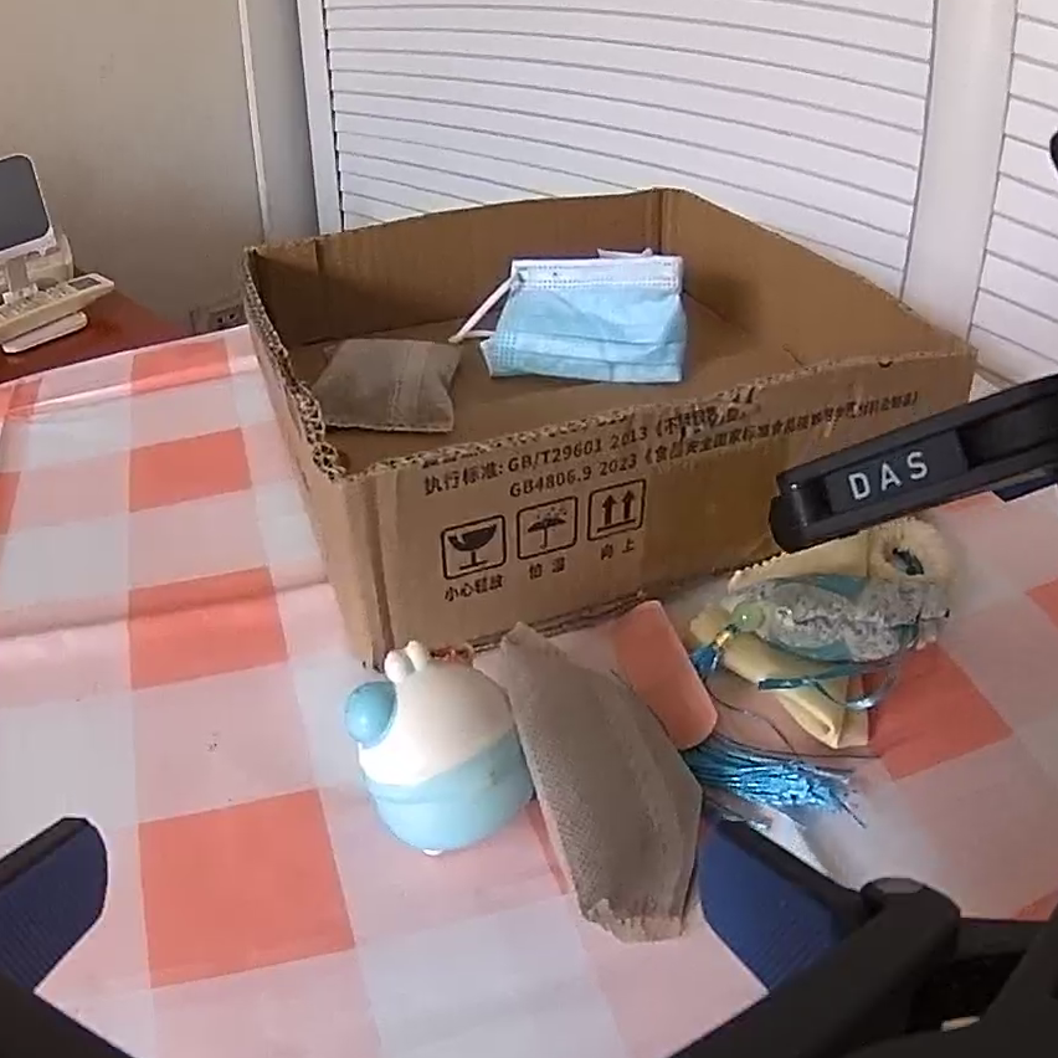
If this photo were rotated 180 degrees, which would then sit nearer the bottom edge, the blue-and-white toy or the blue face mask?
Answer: The blue face mask.
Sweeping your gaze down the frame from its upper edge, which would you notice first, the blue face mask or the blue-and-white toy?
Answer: The blue face mask.
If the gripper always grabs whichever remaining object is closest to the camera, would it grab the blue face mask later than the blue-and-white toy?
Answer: Yes.
